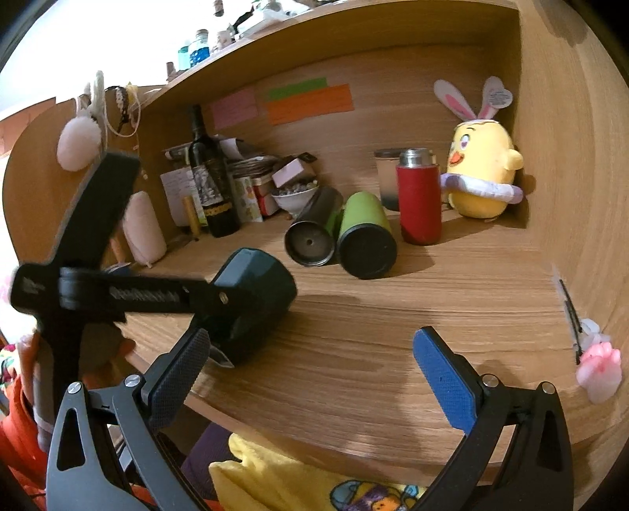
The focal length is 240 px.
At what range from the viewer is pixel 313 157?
53.0 cm

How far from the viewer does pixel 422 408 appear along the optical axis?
4.97 inches

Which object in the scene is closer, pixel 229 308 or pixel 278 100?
pixel 229 308

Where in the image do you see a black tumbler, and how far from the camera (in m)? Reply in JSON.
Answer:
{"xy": [312, 232], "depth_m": 0.305}

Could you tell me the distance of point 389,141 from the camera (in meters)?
0.458

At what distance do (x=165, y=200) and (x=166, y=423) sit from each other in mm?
625

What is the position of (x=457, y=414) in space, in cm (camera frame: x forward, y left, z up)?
(6.2, -5.2, -5.4)

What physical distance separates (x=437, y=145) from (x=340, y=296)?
406mm

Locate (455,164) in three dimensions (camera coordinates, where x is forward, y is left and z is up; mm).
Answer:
(330, -242, 165)

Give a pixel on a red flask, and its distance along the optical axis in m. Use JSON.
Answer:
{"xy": [418, 200], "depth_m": 0.284}

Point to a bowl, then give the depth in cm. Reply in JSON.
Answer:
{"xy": [295, 196], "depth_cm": 49.7}

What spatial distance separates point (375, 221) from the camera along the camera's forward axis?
249 mm

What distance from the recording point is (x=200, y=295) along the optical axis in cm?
12.2

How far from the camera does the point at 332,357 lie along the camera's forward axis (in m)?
0.184

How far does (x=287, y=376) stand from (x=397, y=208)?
0.381 m

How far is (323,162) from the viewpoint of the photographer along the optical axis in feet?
1.772

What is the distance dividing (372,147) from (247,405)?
519 mm

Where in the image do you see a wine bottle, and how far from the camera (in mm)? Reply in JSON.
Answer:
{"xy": [208, 173], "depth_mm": 438}

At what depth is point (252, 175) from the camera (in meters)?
0.494

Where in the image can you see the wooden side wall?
(558, 196)

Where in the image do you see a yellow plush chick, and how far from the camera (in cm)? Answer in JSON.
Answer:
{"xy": [481, 173], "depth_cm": 28.4}

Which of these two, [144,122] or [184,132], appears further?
[184,132]

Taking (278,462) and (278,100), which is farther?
(278,100)
